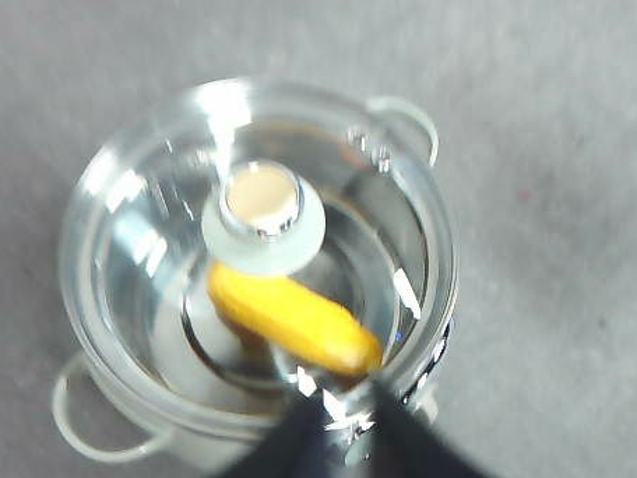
Estimate the distance from the camera to the lid at (144, 211). [metres] Digits only.

0.427

What is the distance between the camera and the spot at (482, 288)? [metres] Digits only.

0.540

What is the depth value of the spot at (352, 204)? [metres] Digits only.

0.495

Find the yellow corn and give the pixel.

(294, 319)

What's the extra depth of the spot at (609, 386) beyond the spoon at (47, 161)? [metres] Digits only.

no spoon visible

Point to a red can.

not in view

